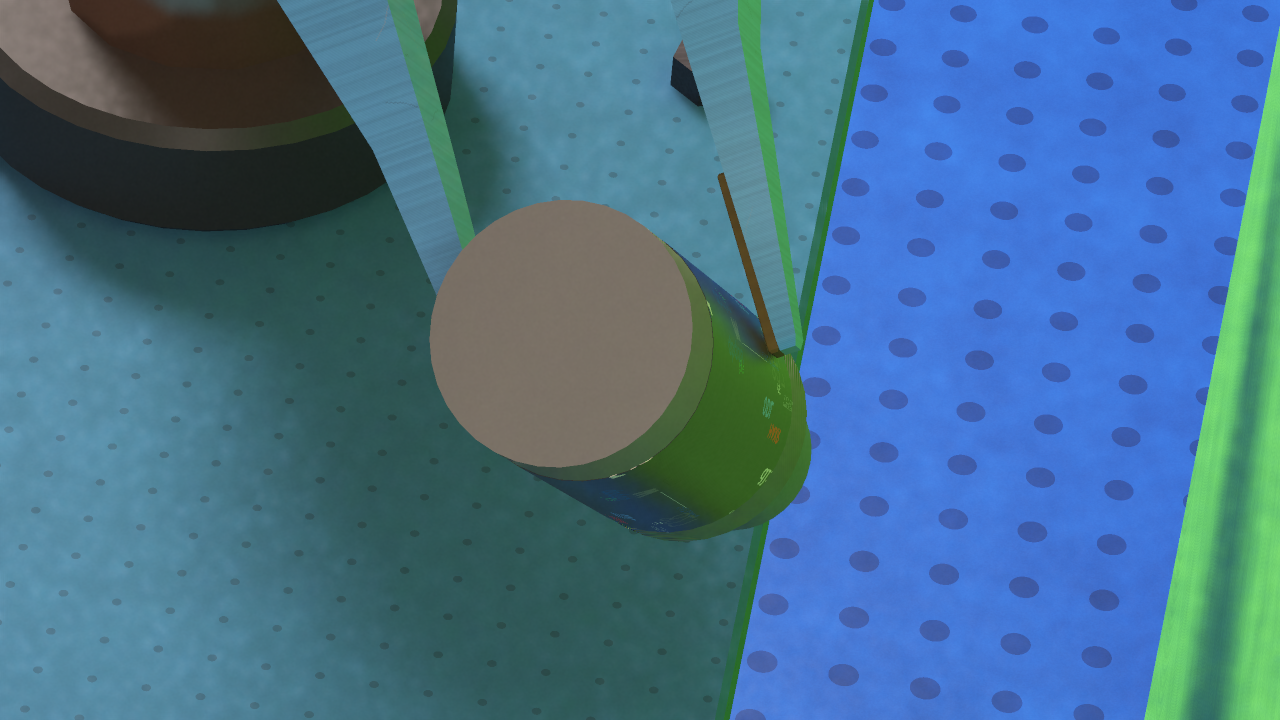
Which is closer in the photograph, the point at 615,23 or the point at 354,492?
the point at 354,492

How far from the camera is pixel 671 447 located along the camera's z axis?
92.9 cm

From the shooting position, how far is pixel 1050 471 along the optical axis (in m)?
2.352

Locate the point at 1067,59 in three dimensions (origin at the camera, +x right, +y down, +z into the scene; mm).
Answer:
(198, -139, 2556)

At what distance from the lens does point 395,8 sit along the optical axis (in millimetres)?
998

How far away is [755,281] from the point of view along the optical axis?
977mm

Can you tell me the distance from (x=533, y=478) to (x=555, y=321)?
462 mm

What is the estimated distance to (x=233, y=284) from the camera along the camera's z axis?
1.424 m

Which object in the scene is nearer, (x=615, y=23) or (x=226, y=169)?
(x=226, y=169)

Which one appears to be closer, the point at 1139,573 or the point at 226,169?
the point at 226,169

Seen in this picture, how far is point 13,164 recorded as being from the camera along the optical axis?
4.738 feet

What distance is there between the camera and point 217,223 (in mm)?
1432

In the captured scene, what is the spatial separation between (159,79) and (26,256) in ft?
0.187

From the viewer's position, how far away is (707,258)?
1445 mm

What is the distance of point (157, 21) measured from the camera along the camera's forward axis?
142.3 centimetres

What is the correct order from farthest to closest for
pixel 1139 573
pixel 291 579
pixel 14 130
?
pixel 1139 573
pixel 14 130
pixel 291 579

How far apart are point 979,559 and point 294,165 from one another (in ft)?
3.032

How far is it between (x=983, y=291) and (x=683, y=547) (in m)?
1.080

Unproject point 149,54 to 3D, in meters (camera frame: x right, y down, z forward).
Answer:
(-0.127, -0.079, 1.432)

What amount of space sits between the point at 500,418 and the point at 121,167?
0.518 meters

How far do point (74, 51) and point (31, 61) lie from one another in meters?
0.012

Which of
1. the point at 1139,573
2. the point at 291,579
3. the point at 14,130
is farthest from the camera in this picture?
the point at 1139,573

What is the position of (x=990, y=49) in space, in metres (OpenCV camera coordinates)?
(0.162, -0.144, 2.557)
